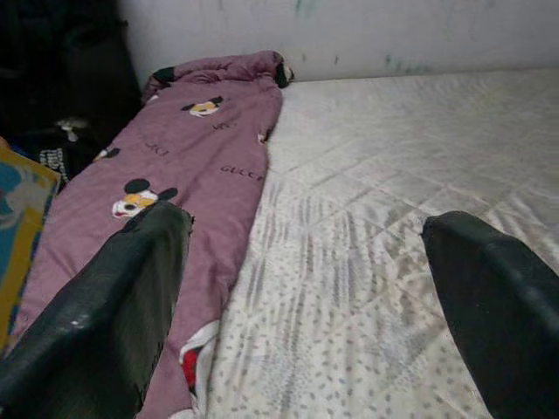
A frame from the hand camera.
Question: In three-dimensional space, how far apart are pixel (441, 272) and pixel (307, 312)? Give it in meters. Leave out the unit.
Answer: 0.428

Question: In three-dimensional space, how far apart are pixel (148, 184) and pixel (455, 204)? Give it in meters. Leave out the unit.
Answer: 0.636

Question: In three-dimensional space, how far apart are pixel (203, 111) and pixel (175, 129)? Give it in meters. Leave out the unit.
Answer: 0.122

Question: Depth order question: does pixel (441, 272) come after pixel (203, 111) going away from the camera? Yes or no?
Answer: No

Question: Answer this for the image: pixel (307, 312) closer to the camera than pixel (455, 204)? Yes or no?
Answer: Yes

